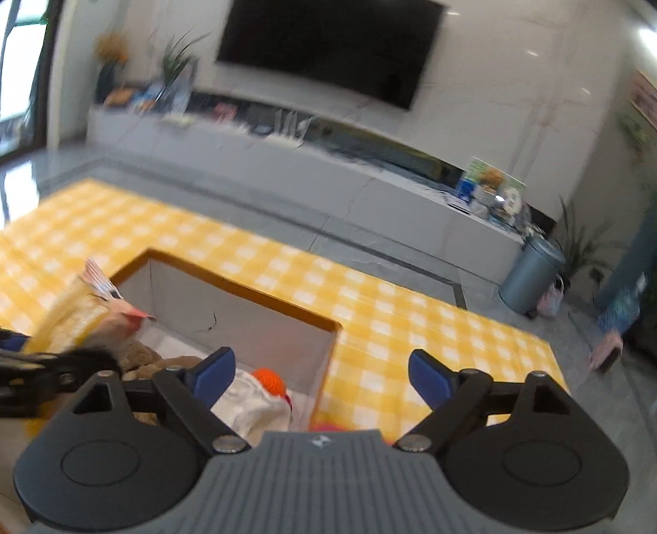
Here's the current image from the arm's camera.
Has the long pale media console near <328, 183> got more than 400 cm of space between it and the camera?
nope
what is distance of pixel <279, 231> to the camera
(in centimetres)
~146.1 cm
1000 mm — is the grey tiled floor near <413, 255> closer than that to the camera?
nope
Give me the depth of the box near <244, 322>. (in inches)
~12.0 in
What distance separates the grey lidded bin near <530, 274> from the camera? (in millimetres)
~1437 mm
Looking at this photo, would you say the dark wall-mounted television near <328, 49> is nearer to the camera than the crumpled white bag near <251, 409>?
nope
